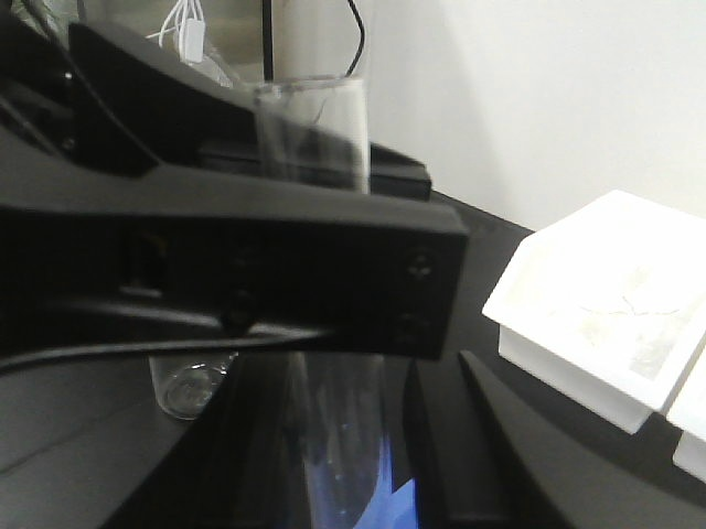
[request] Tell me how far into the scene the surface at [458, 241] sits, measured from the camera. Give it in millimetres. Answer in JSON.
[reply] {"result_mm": 72}
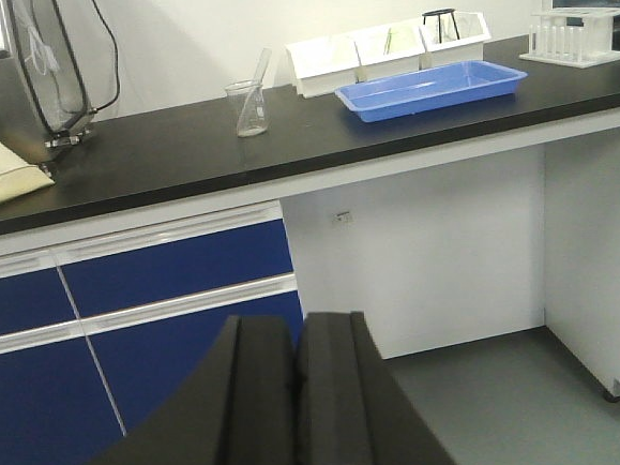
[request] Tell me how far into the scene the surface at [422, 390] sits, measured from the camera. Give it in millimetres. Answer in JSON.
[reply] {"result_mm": 1404}
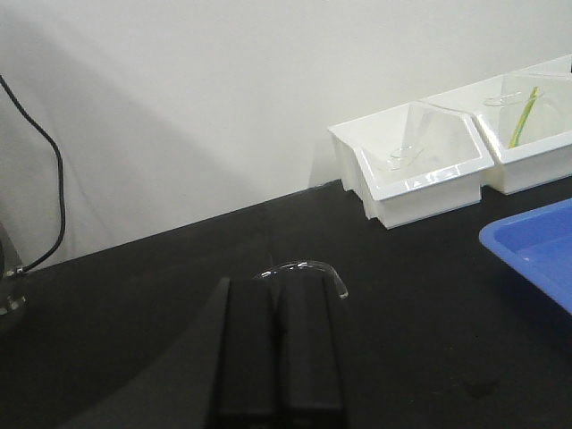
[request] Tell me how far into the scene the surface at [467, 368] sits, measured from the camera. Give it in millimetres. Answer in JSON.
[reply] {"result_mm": 344}
